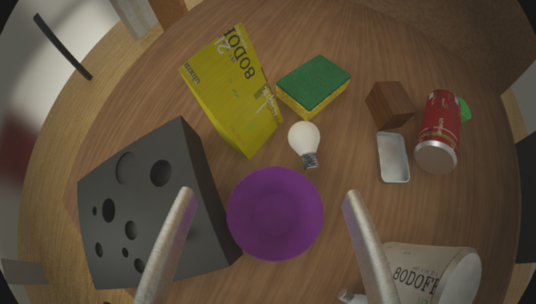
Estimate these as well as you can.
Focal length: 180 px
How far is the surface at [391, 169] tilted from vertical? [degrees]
Around 90 deg.

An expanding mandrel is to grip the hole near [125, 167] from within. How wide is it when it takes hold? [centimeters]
Around 4 centimeters.

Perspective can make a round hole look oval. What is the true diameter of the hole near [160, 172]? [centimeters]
Around 3 centimeters.

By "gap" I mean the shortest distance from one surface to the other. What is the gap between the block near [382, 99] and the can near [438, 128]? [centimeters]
Around 2 centimeters.

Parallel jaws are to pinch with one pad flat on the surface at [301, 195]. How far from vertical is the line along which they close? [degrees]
Around 53 deg.

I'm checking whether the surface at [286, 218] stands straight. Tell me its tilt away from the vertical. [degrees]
Around 90 deg.

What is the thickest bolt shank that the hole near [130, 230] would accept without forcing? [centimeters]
Around 2 centimeters.

